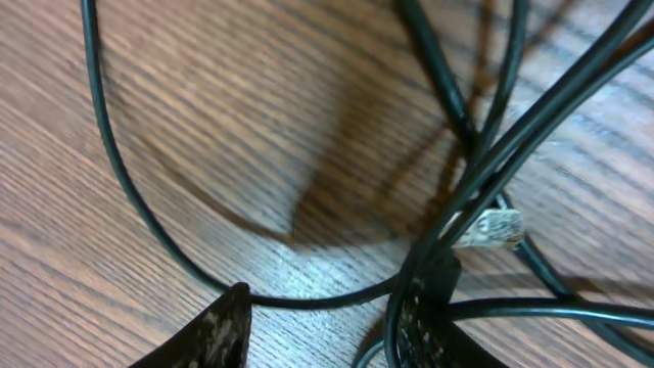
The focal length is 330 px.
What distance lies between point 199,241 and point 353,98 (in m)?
0.07

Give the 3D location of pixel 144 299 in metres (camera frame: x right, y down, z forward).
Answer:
(-0.076, 0.047, 0.136)

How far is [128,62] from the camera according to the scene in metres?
0.11

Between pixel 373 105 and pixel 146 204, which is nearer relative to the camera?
pixel 373 105

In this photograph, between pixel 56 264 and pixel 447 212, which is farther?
pixel 56 264

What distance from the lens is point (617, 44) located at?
0.07 m

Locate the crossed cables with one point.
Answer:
(475,153)

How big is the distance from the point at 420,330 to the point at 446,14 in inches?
2.96

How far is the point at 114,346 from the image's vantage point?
14.9cm

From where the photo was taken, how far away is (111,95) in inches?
4.40

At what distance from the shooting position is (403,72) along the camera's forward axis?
8.8 centimetres

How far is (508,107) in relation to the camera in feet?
0.28

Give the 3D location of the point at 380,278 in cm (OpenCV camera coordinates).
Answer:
(1.7, 3.0, 10.7)

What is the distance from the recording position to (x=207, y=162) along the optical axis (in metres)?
0.11

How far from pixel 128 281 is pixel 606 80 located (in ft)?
0.56

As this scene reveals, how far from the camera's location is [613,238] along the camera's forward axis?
0.09 metres

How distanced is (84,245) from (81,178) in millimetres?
30

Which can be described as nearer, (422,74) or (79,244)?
(422,74)
